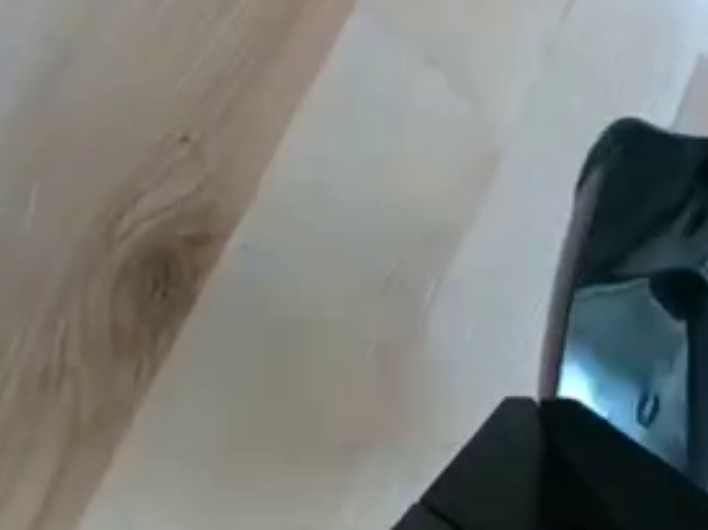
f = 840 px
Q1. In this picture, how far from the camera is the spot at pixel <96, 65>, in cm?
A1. 13.9cm from the camera.

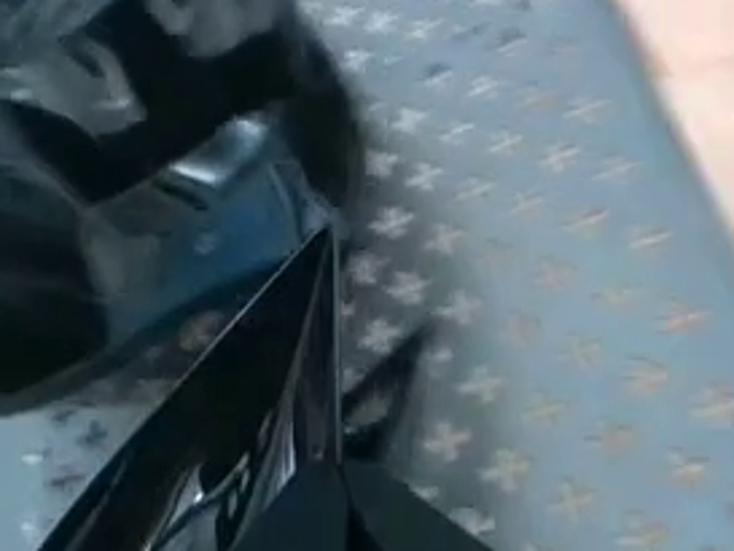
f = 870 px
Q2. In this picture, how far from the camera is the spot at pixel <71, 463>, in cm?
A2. 17.6cm from the camera.

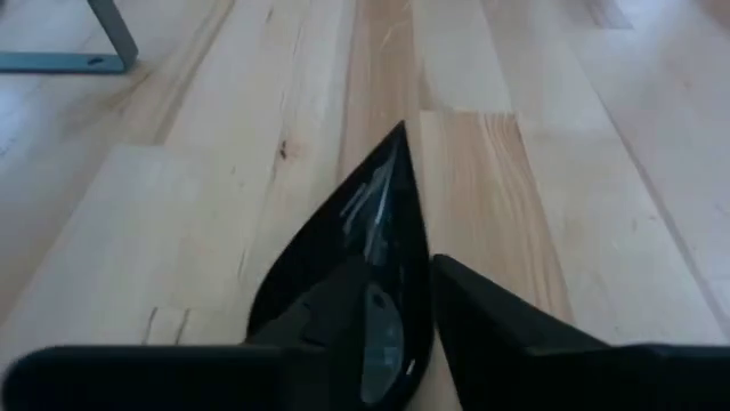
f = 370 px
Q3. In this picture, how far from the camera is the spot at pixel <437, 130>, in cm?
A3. 16.3cm from the camera.

